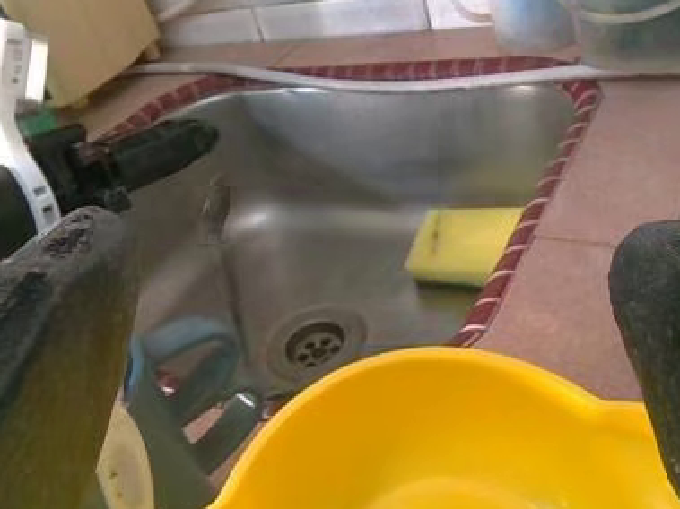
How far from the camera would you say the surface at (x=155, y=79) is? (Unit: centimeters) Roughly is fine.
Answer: 72
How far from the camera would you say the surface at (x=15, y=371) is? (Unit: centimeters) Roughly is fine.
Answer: 6
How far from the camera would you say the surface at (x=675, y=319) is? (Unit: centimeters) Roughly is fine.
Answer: 8
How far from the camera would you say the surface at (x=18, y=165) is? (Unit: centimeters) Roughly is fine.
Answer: 34
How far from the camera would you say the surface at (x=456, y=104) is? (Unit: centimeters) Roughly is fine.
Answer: 55
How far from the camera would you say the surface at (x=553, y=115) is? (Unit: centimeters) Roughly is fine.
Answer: 50
